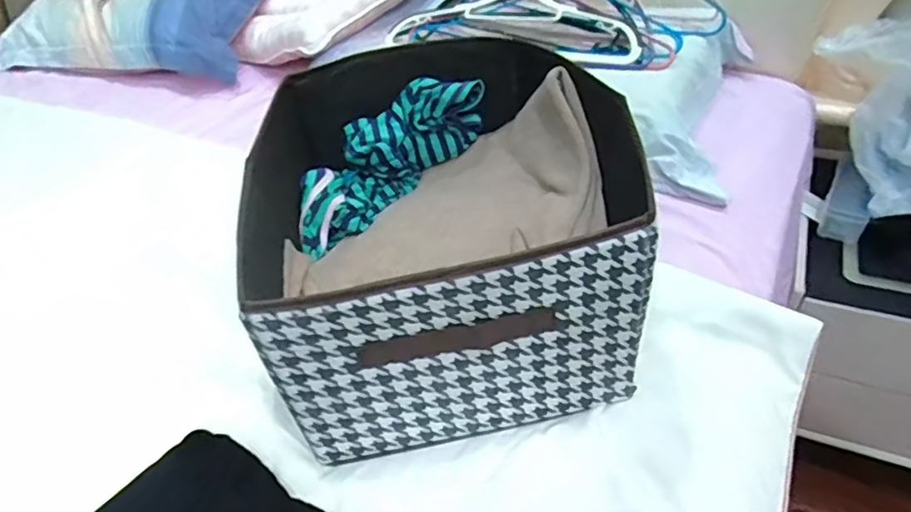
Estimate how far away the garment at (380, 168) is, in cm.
73.2
